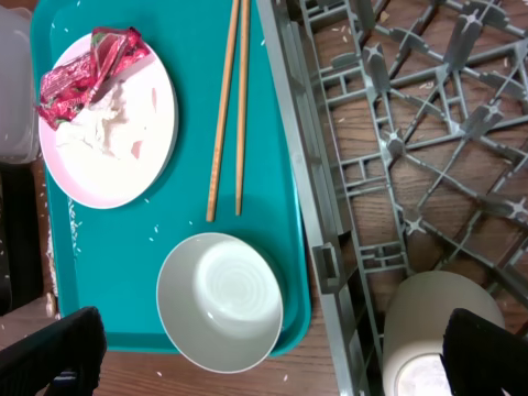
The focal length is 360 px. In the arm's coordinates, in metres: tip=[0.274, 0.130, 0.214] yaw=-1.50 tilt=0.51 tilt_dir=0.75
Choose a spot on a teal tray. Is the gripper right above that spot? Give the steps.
Teal tray: pixel (108, 259)
Going straight down, the gripper lands at: (360, 230)
Offset right in the picture ≈ -0.277 m
Offset up in the picture ≈ -0.048 m
Picture right, in the arm's axes = (cos(yaw), sin(yaw)) = (cos(-1.50), sin(-1.50)) = (0.071, -0.997)
Picture up, in the arm's axes = (-sin(yaw), cos(yaw)) = (0.997, 0.071)
Move = offset right × picture right + offset up × picture up = -0.277 × (0.071, -0.997) + (-0.048) × (0.997, 0.071) = (-0.068, 0.273) m
New position = tip + move = (0.274, 0.130) + (-0.068, 0.273) = (0.206, 0.403) m
Length of the move = √((-0.068)² + 0.273²) = 0.281 m
Lined up (within 0.02 m)? 0.281 ≥ 0.02, so no
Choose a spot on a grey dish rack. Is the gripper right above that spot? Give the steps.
Grey dish rack: pixel (482, 116)
Going straight down, the gripper lands at: (360, 230)
Offset right in the picture ≈ 0.075 m
Offset up in the picture ≈ 0.077 m
Picture right, in the arm's axes = (cos(yaw), sin(yaw)) = (cos(-1.50), sin(-1.50)) = (0.071, -0.997)
Picture up, in the arm's axes = (-sin(yaw), cos(yaw)) = (0.997, 0.071)
Move = offset right × picture right + offset up × picture up = 0.075 × (0.071, -0.997) + 0.077 × (0.997, 0.071) = (0.082, -0.069) m
New position = tip + move = (0.274, 0.130) + (0.082, -0.069) = (0.356, 0.061) m
Length of the move = √(0.082² + (-0.069)²) = 0.107 m
Lined up (within 0.02 m)? 0.107 ≥ 0.02, so no
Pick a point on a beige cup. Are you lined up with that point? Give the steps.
Beige cup: pixel (436, 292)
Going straight down, the gripper lands at: (360, 230)
Offset right in the picture ≈ 0.053 m
Offset up in the picture ≈ -0.027 m
Picture right, in the arm's axes = (cos(yaw), sin(yaw)) = (cos(-1.50), sin(-1.50)) = (0.071, -0.997)
Picture up, in the arm's axes = (-sin(yaw), cos(yaw)) = (0.997, 0.071)
Move = offset right × picture right + offset up × picture up = 0.053 × (0.071, -0.997) + (-0.027) × (0.997, 0.071) = (-0.023, -0.055) m
New position = tip + move = (0.274, 0.130) + (-0.023, -0.055) = (0.251, 0.075) m
Length of the move = √((-0.023)² + (-0.055)²) = 0.060 m
Lined up (within 0.02 m)? 0.060 ≥ 0.02, so no
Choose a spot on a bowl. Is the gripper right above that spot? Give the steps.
Bowl: pixel (218, 293)
Going straight down, the gripper lands at: (360, 230)
Offset right in the picture ≈ -0.132 m
Offset up in the picture ≈ -0.068 m
Picture right, in the arm's axes = (cos(yaw), sin(yaw)) = (cos(-1.50), sin(-1.50)) = (0.071, -0.997)
Picture up, in the arm's axes = (-sin(yaw), cos(yaw)) = (0.997, 0.071)
Move = offset right × picture right + offset up × picture up = -0.132 × (0.071, -0.997) + (-0.068) × (0.997, 0.071) = (-0.077, 0.127) m
New position = tip + move = (0.274, 0.130) + (-0.077, 0.127) = (0.197, 0.257) m
Length of the move = √((-0.077)² + 0.127²) = 0.149 m
Lined up (within 0.02 m)? 0.149 ≥ 0.02, so no
